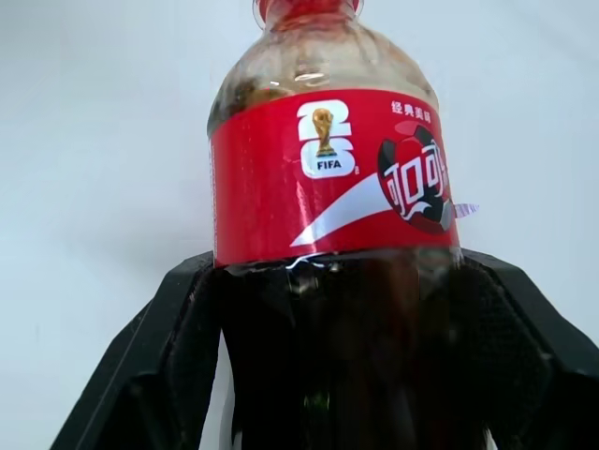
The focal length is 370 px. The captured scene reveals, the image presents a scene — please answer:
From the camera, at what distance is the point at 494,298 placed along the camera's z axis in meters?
0.069

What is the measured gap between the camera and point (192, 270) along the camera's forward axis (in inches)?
3.09

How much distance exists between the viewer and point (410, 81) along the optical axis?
8.1 centimetres

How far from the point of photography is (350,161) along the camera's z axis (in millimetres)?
70

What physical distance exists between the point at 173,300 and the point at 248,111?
0.040 metres

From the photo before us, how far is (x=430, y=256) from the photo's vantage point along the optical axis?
72 millimetres

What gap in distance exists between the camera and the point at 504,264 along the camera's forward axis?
0.249ft

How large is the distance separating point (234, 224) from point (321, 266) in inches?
0.83

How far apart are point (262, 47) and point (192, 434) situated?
0.268ft

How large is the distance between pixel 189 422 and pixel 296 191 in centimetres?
4.7

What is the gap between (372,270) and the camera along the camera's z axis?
67 millimetres

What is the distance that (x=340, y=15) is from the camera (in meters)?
0.085

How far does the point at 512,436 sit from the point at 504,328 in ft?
0.061

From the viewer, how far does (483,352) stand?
73mm

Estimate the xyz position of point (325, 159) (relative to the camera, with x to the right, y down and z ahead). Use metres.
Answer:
(0.006, -0.012, 0.070)

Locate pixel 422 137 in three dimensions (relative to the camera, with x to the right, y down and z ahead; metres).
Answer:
(0.027, -0.018, 0.077)

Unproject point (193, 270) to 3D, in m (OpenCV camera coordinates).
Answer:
(-0.021, 0.010, 0.079)

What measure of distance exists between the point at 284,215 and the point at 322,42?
0.129 feet
